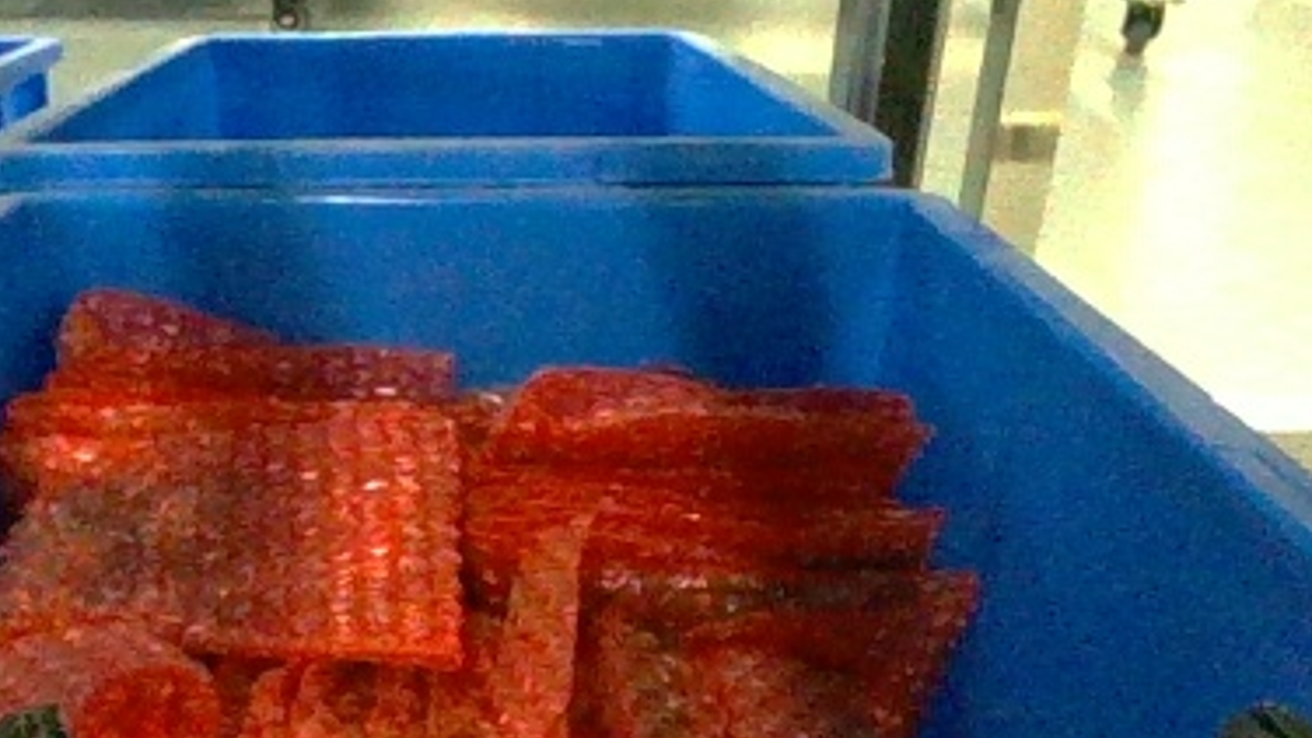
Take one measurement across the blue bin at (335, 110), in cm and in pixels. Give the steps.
Actual size ≈ 34.7 cm
Edge pixels: (43, 113), (827, 106)
Size in pixels = √((827 − 43)² + (113 − 106)²) = 784 px
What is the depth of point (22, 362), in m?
0.48
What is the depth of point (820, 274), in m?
0.52
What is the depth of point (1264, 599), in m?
0.26
